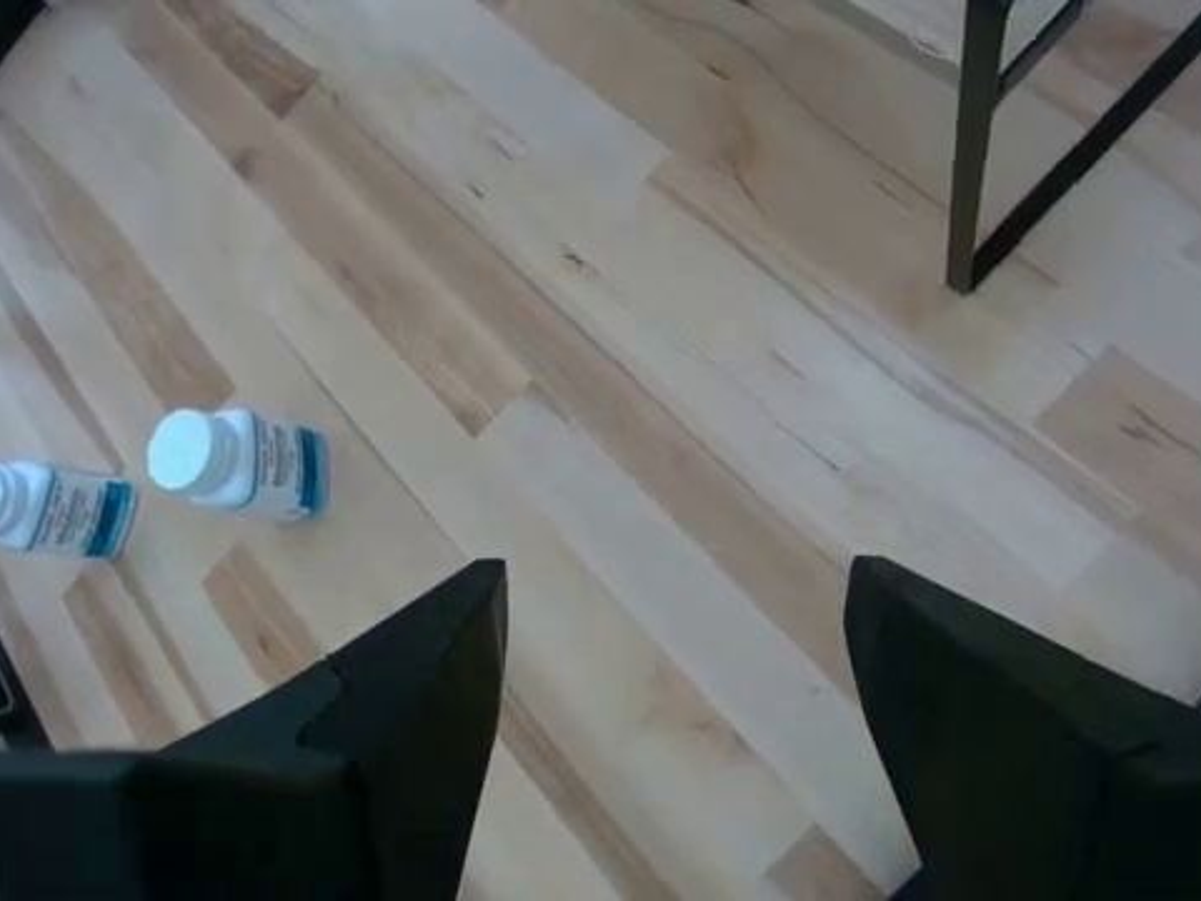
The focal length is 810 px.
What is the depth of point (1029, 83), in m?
0.351
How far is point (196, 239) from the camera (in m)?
0.519
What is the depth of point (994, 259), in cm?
34.1
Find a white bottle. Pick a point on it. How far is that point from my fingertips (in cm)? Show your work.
Where the fingertips would meet: pixel (688, 598), depth: about 10.9 cm
White bottle: pixel (241, 461), depth: about 38.8 cm
Forward = object depth - fingertip depth = 38.8 - 10.9 = 27.9 cm
Right of the fingertips: about -18.8 cm
Down from the fingertips: about -1.8 cm
Distance = sqrt(forward^2 + right^2 + down^2) = sqrt(27.9^2 + (-18.8)^2 + (-1.8)^2) = 33.7 cm
